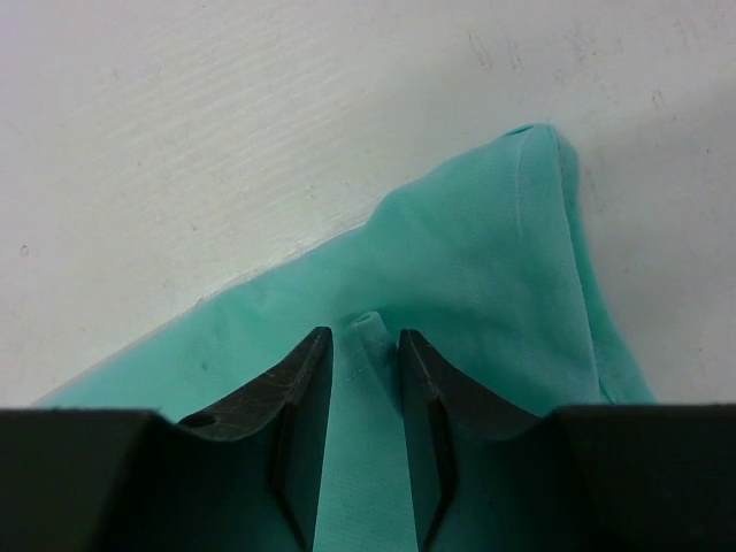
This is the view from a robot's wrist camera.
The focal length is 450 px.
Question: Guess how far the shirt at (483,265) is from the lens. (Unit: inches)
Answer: The depth is 5.5 inches.

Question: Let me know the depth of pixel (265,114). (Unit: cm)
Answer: It's about 17.5 centimetres away.

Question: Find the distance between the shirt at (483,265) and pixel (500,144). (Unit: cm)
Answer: About 3.8 centimetres.

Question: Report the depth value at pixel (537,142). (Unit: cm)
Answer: 13.6 centimetres or so.

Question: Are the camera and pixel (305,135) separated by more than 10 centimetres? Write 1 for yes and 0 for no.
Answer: 1

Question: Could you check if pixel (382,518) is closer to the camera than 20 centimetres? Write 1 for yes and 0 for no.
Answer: 1

